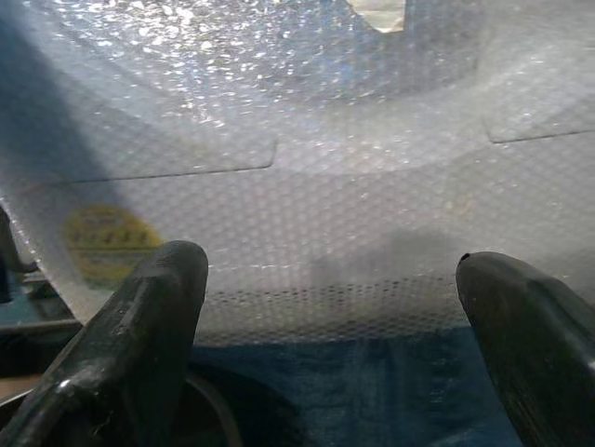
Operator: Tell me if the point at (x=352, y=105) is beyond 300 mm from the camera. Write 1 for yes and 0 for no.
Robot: 0
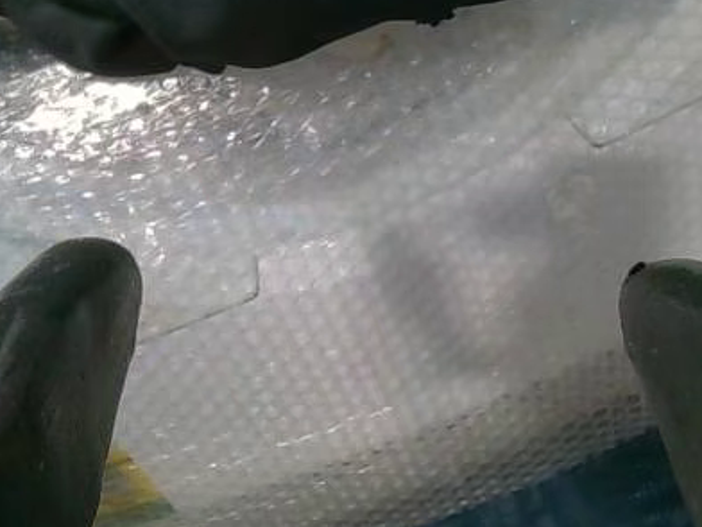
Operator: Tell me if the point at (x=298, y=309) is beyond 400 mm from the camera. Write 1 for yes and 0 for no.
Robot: 0
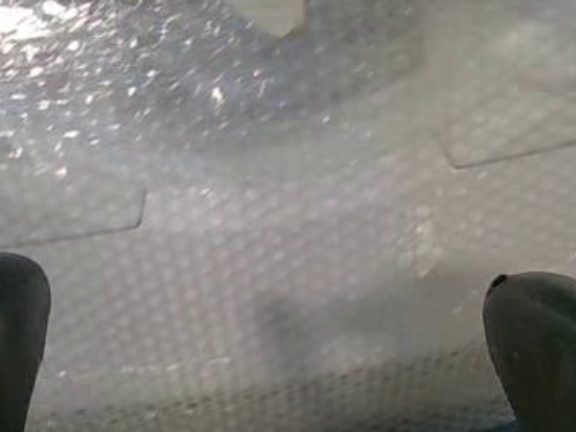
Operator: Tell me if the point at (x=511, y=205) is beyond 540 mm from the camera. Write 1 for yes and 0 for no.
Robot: 0
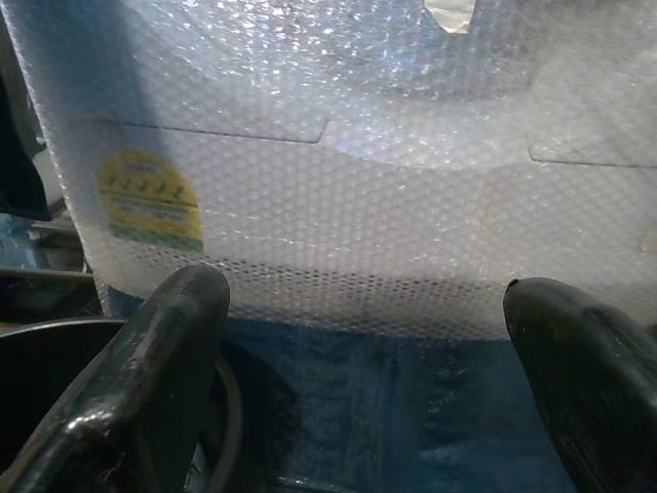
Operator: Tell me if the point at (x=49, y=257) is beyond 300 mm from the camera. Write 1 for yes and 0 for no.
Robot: 1
